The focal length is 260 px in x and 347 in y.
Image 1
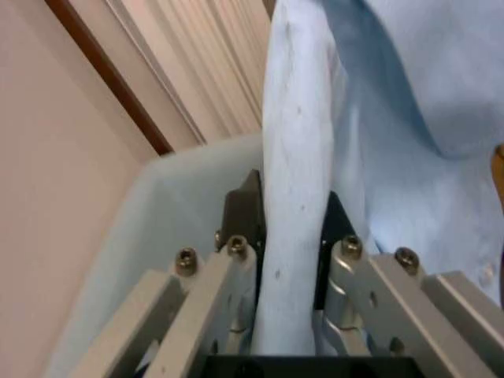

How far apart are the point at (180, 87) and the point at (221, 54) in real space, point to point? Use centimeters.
21.6
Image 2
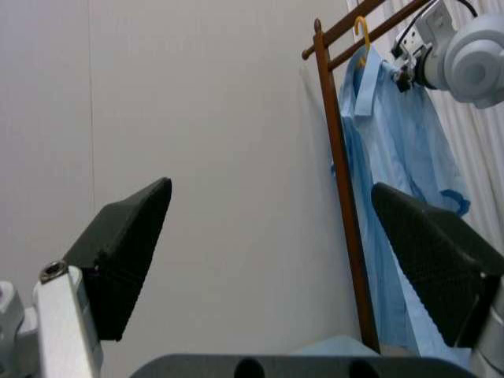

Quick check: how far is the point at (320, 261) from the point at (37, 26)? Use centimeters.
85.4
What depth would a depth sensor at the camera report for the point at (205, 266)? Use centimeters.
63.6
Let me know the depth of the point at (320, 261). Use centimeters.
85.3
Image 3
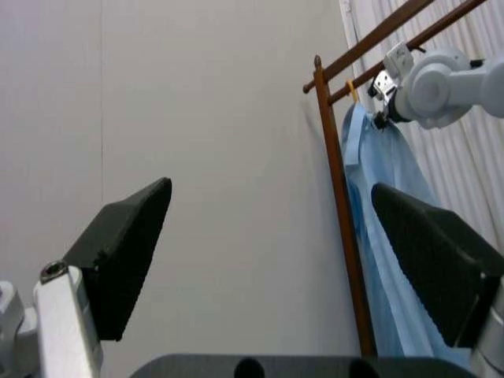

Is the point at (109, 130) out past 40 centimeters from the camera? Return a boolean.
true
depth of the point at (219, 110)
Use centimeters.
76.2
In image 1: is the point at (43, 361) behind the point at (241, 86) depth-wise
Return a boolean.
false
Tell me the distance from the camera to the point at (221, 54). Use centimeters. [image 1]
111.2
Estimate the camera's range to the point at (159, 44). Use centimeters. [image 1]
105.7
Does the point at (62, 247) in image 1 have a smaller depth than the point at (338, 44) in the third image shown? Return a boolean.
true
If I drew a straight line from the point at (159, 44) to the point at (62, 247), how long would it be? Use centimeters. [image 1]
74.7
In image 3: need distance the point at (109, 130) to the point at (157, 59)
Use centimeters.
19.9
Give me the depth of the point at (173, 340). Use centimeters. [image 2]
56.8
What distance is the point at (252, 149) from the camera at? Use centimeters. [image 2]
76.6
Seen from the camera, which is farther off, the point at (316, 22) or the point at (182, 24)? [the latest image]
point at (316, 22)
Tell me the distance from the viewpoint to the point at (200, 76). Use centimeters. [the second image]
69.9
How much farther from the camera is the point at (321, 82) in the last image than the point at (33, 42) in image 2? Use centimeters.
41.4
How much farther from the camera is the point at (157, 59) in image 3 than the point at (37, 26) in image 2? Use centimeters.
17.8
